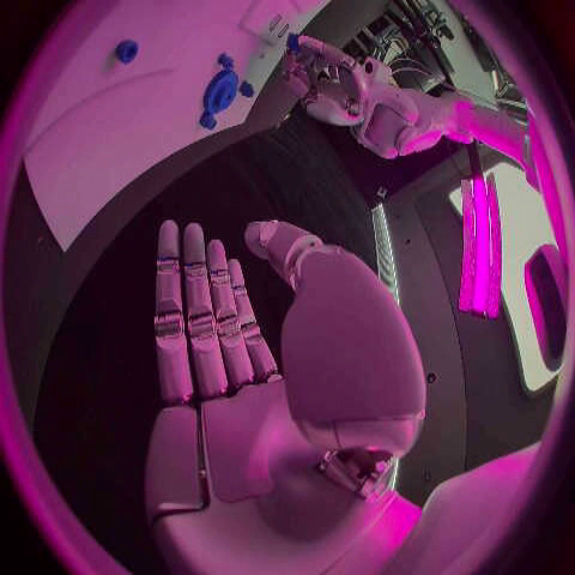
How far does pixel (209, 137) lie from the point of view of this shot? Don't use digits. Twenty-five centimetres
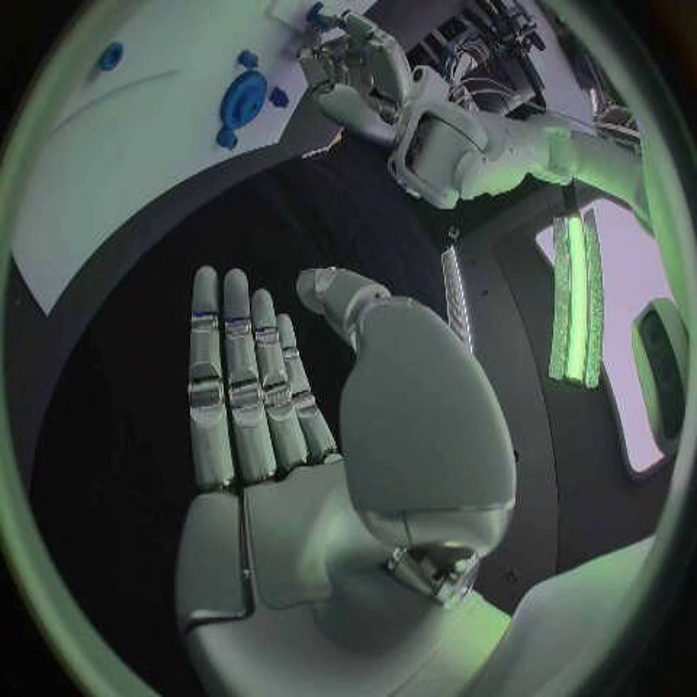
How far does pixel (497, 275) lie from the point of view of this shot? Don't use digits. One hundred sixty-two centimetres
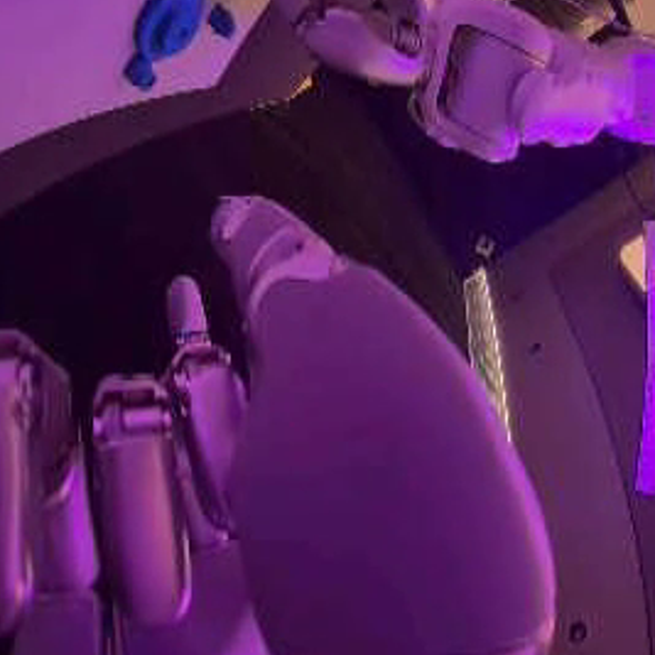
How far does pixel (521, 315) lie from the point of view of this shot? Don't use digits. Two hundred ten centimetres
